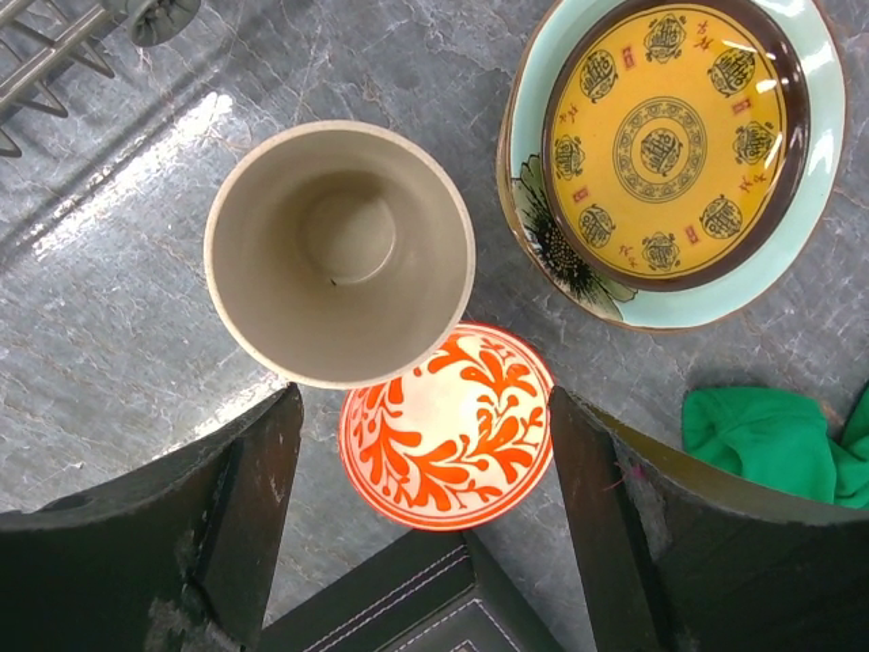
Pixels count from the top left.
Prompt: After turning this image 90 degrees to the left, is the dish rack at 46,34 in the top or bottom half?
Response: bottom

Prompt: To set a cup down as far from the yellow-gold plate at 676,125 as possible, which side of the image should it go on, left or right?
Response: left

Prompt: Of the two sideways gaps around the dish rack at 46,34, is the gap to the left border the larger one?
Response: no

